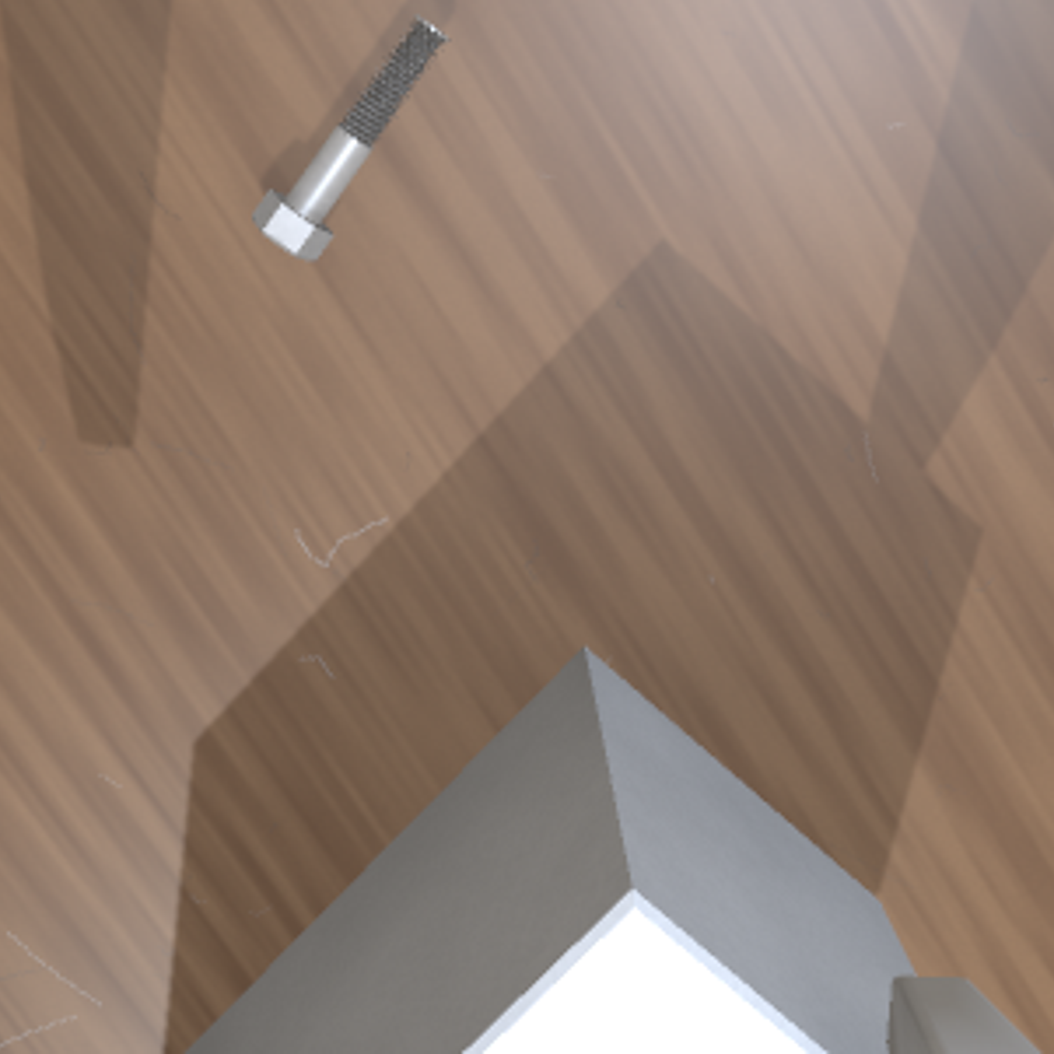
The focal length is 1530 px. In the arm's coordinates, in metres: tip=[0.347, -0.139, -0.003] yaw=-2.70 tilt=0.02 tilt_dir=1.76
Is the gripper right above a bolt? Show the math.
Bolt: pixel (344, 152)
Spot straight below the gripper: (443, 758)
Offset right in the image ≈ -0.013 m
Offset up in the image ≈ 0.076 m
Image right, in the arm's axes = (cos(yaw), sin(yaw)) = (cos(-2.70), sin(-2.70)) = (-0.904, -0.427)
Image up, in the arm's axes = (-sin(yaw), cos(yaw)) = (0.427, -0.904)
Move = offset right × image right + offset up × image up = -0.013 × (-0.904, -0.427) + 0.076 × (0.427, -0.904) = (0.044, -0.063) m
Target = tip + move = (0.347, -0.139) + (0.044, -0.063) = (0.391, -0.202) m
Distance to move = √(0.044² + (-0.063)²) = 0.077 m
Lined up (within 0.02 m)? 0.077 ≥ 0.02, so no
